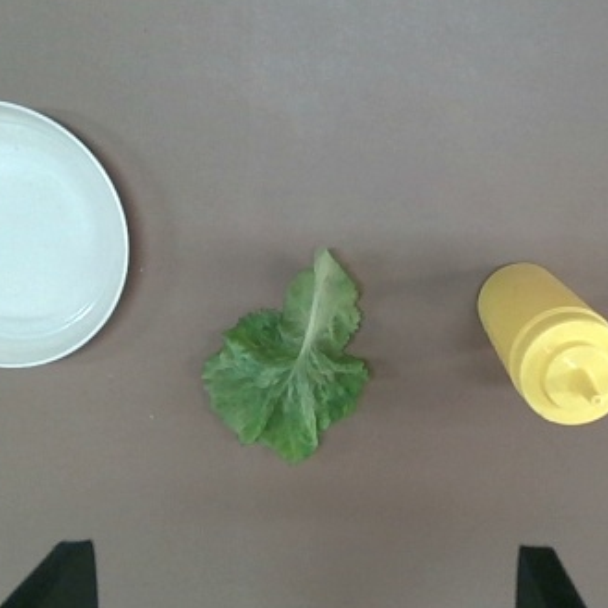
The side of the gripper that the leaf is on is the left.
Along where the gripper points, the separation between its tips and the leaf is 38.6 centimeters.
